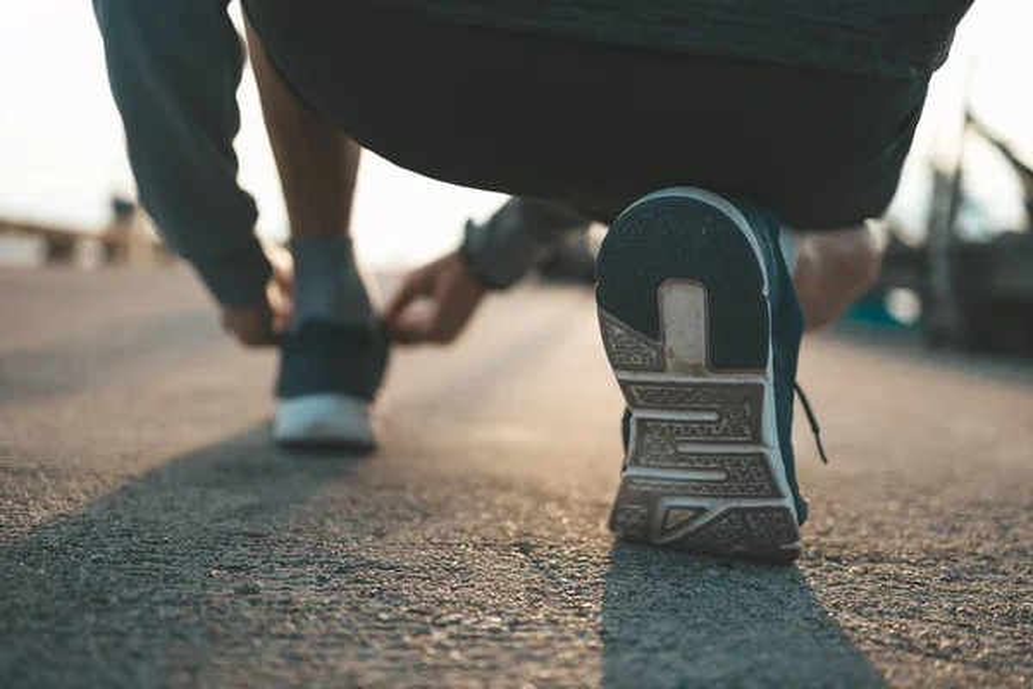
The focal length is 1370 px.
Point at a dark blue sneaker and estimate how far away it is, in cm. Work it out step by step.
Location: (703, 374)
Opposite edges: (682, 188), (723, 553)
Apparent size = √((723 − 682)² + (553 − 188)²) = 367 px
Real size ≈ 25.0 cm
Depth = focal length × real size ÷ apparent size = 1370 × 25.0 ÷ 367 = 93.3 cm
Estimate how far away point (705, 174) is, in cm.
97.4
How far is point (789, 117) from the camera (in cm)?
93.4
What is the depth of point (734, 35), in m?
0.894
